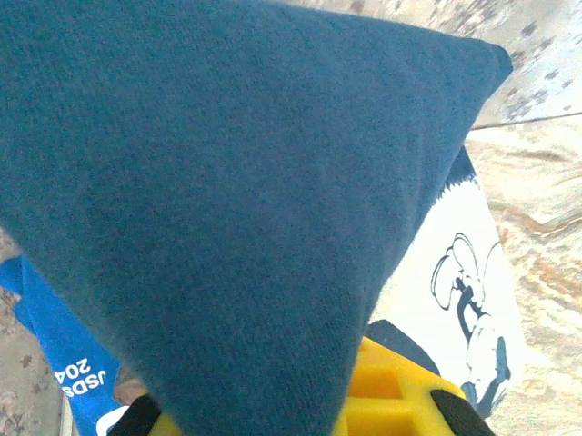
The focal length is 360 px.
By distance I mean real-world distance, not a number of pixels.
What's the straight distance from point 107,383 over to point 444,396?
19.5 centimetres
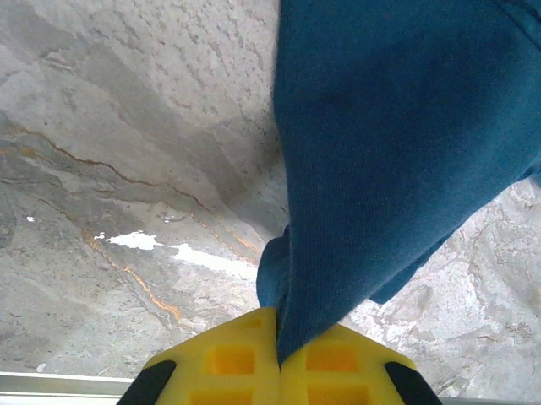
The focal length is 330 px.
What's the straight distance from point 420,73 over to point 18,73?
13.8 centimetres
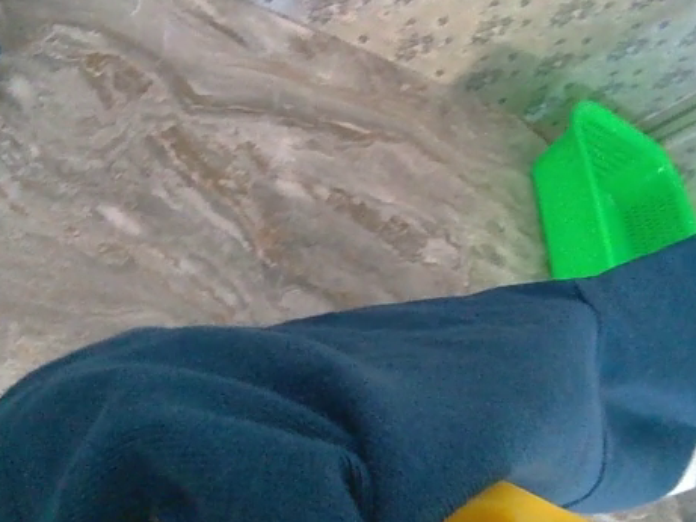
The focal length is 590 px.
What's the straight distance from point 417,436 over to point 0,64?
43.4 centimetres
